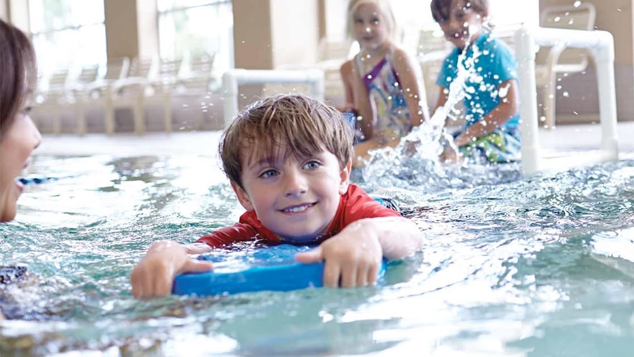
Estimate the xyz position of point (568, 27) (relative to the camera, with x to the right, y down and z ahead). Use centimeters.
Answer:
(228, -137, 702)

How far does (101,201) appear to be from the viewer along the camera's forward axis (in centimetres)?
285

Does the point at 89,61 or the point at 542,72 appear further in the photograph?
the point at 89,61

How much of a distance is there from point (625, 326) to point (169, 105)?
387 inches

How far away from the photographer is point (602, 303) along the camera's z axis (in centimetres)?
104

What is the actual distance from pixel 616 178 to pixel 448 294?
1680mm

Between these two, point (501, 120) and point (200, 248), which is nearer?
point (200, 248)

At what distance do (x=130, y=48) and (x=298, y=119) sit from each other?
11004 millimetres

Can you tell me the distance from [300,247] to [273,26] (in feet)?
26.6

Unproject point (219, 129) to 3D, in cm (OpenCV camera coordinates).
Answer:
(-95, -48, 756)

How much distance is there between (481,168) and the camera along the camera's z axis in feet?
9.70

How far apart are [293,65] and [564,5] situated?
3.52 m

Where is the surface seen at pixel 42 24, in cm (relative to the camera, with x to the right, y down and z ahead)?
(-482, -271, 1361)

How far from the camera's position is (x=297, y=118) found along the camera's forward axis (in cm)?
145

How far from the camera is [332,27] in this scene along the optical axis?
968 centimetres

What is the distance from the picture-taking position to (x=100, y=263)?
1.50 m

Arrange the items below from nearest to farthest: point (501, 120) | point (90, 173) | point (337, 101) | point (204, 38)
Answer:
point (501, 120) → point (90, 173) → point (337, 101) → point (204, 38)

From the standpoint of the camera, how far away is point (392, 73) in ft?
11.6

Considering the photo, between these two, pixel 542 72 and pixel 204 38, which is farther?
pixel 204 38

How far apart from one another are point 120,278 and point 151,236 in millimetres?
618

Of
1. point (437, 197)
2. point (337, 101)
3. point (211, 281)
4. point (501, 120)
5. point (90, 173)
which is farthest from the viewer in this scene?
point (337, 101)

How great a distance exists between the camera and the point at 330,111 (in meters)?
1.57

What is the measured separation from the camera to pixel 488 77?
3.28 metres
